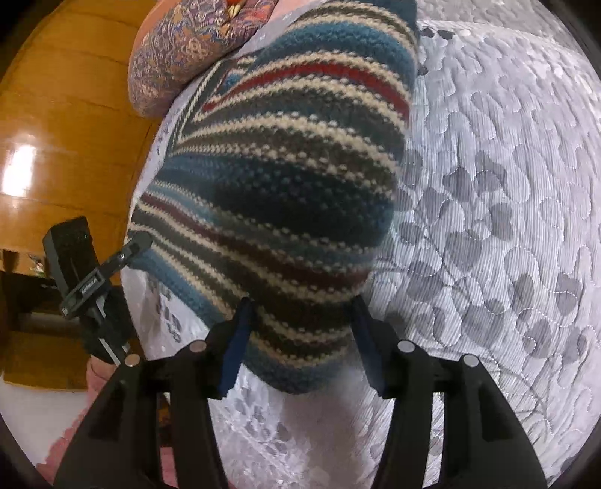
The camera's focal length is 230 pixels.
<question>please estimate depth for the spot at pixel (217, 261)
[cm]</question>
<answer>13.7</answer>
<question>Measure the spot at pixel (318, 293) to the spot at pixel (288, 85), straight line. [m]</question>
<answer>0.104</answer>
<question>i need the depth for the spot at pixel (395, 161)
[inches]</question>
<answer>3.9</answer>
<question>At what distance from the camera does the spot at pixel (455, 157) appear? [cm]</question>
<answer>11.4</answer>
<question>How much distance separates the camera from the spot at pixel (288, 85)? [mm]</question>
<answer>93</answer>
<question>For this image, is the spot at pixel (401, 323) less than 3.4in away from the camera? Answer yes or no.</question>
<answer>No.</answer>
